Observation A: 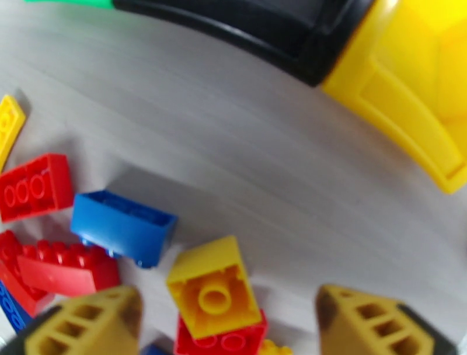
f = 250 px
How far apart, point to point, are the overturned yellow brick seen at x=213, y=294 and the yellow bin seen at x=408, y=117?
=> Approximately 12.5cm
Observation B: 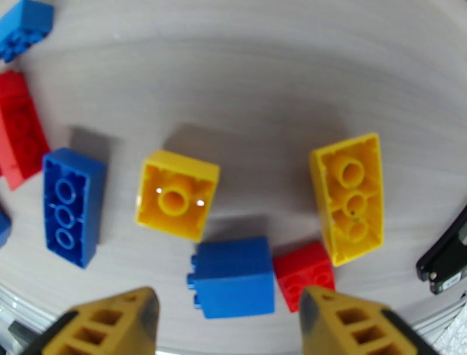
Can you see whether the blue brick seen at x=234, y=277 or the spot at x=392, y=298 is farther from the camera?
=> The spot at x=392, y=298
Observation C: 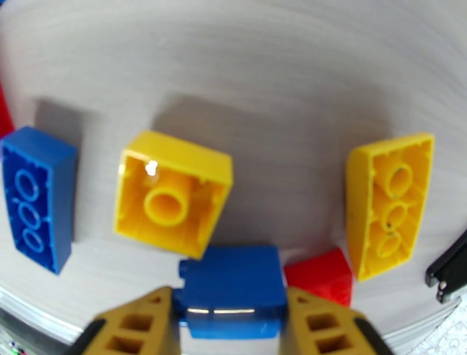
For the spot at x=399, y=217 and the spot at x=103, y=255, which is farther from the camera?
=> The spot at x=103, y=255
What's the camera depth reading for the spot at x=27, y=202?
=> Approximately 7.1cm
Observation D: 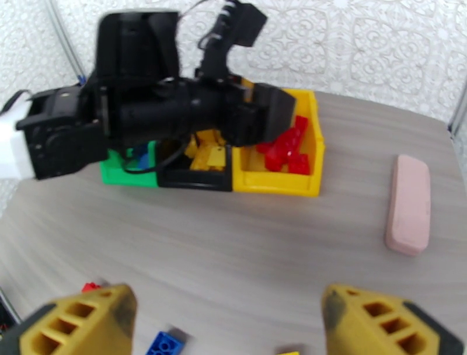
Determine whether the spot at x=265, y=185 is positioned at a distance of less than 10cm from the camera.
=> No
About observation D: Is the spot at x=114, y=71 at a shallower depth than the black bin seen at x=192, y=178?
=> Yes
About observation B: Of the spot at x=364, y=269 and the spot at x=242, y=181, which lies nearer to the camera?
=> The spot at x=242, y=181
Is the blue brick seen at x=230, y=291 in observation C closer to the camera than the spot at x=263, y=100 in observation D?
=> Yes
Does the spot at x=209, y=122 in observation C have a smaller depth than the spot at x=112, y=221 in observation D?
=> Yes
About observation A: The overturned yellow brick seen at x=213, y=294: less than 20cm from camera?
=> Yes
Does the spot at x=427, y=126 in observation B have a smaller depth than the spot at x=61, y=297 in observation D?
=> Yes
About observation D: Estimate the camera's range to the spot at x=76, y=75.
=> Approximately 69.5cm
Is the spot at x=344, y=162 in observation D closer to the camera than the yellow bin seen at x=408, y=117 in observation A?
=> No
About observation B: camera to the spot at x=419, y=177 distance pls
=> Approximately 12.1cm
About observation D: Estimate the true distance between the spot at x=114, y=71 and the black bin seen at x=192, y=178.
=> Approximately 22.0cm
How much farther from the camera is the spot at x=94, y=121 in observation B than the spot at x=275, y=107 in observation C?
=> 3.1cm
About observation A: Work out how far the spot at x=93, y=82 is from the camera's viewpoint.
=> Approximately 12.4cm
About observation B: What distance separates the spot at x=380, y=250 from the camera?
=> Approximately 14.0cm
